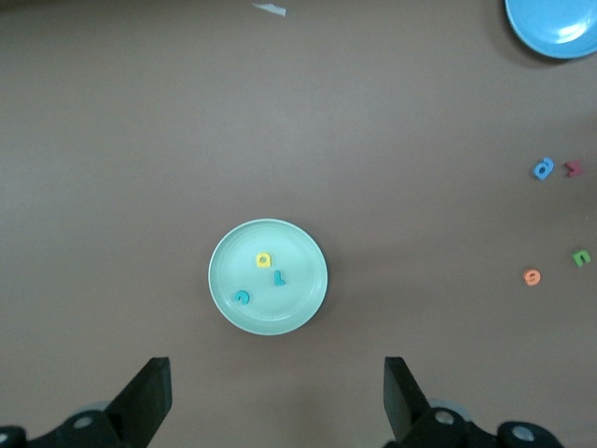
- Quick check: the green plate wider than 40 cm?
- No
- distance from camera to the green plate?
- Somewhere near 62.5 cm.
